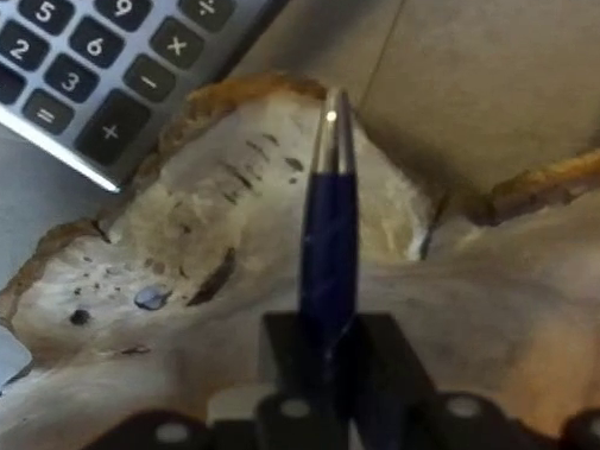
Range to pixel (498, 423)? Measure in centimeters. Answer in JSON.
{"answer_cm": 12.8}
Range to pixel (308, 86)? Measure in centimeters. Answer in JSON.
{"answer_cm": 23.0}
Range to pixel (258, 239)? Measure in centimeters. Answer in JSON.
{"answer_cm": 27.5}
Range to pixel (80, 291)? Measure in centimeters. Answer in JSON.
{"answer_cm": 25.5}
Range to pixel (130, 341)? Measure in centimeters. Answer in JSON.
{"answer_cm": 28.4}
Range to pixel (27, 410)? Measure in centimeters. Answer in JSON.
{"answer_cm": 28.4}
